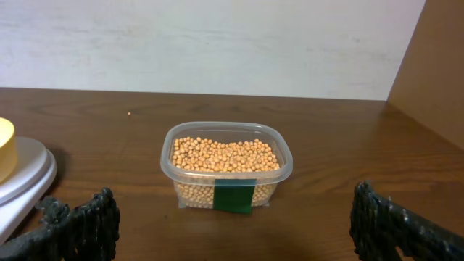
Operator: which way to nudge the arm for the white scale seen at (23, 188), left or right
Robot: Left
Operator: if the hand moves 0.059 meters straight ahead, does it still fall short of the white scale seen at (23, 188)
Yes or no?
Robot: Yes
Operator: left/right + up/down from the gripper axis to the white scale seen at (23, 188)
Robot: Left by 0.235 meters and down by 0.100 meters
